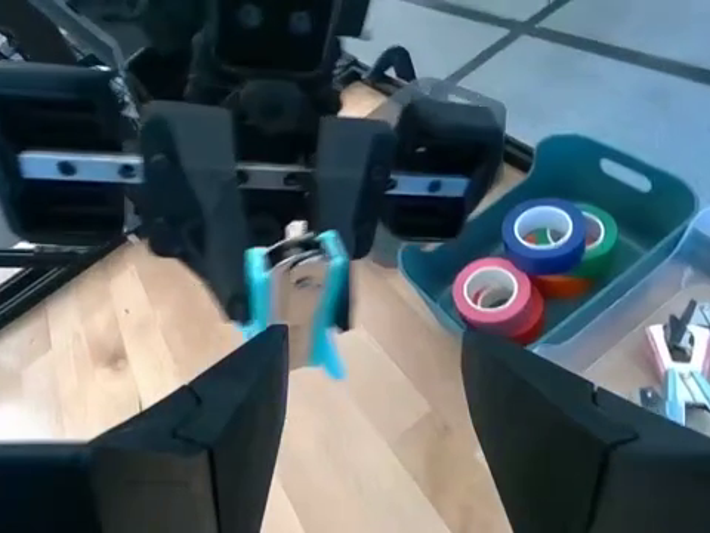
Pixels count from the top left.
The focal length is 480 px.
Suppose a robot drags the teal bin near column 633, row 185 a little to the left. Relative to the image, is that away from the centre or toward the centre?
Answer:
Toward the centre.
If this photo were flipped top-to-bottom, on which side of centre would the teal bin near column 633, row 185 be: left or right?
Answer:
Right.
